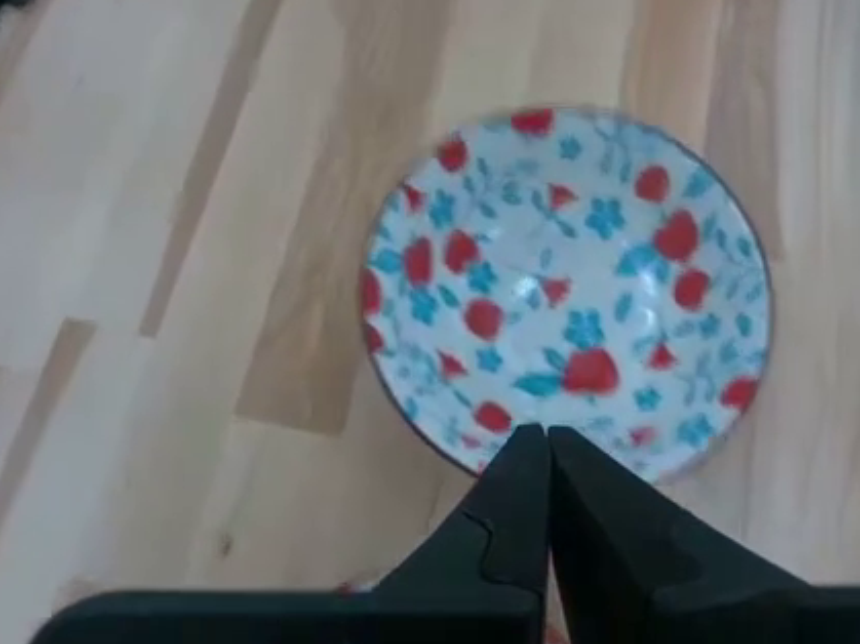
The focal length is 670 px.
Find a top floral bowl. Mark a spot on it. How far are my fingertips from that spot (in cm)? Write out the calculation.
Where the fingertips would meet: at (548, 451), depth: about 10.9 cm
Top floral bowl: at (567, 282), depth: about 24.2 cm
Ahead = object depth - fingertip depth = 24.2 - 10.9 = 13.3 cm
Right of the fingertips: about 2.0 cm
Down from the fingertips: about -3.8 cm
Straight-line distance = sqrt(ahead^2 + right^2 + down^2) = sqrt(13.3^2 + 2.0^2 + (-3.8)^2) = 14.0 cm
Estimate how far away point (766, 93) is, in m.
0.320
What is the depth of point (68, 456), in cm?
27.2
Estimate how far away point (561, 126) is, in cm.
21.1
